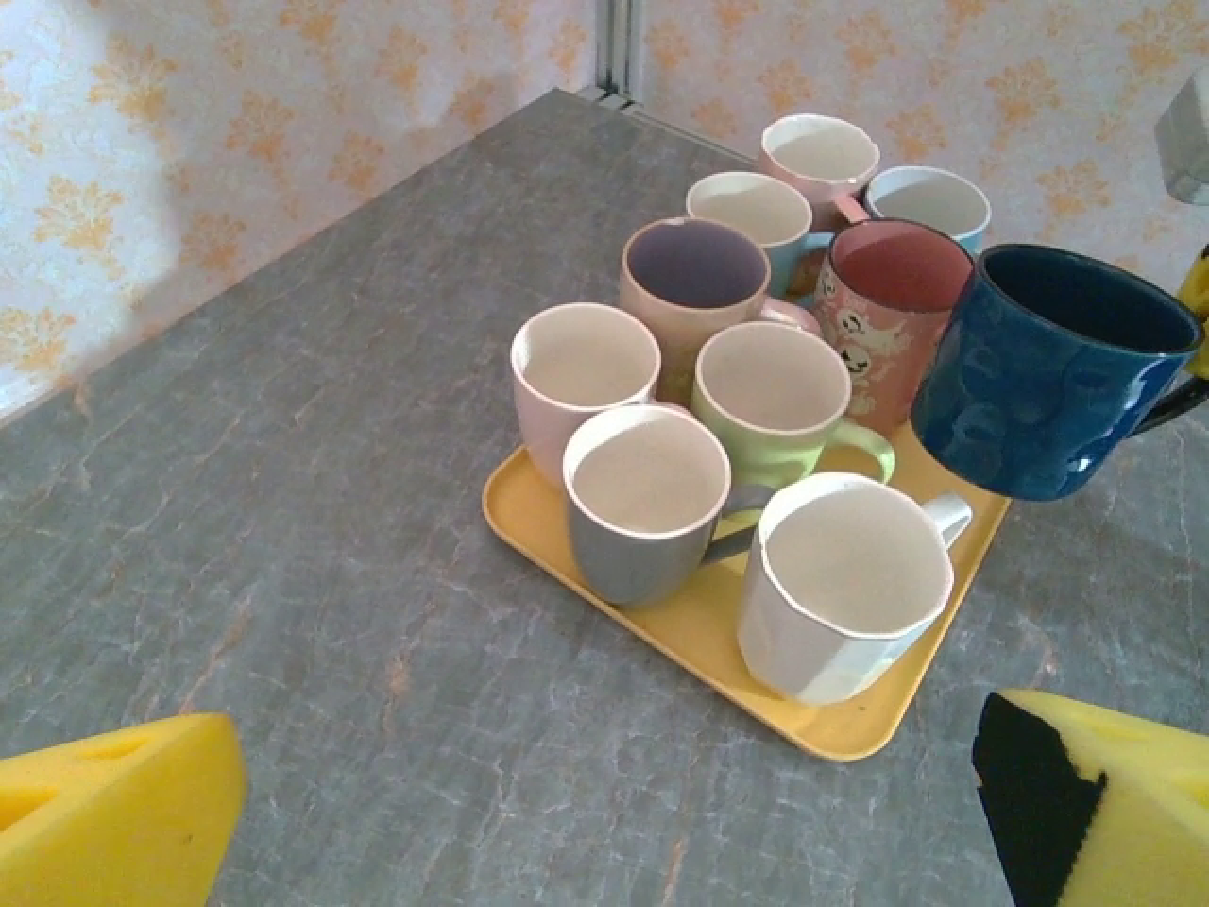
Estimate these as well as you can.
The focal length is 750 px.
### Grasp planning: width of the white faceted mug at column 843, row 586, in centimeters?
Just about 8.2 centimeters.

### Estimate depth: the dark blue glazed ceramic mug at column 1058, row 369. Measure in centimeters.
Around 28.9 centimeters.

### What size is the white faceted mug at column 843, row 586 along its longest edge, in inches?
4.5 inches end to end.

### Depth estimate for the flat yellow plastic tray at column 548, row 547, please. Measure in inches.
Estimated at 17.7 inches.

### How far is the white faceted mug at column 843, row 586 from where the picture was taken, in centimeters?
Roughly 35.9 centimeters from the viewpoint.

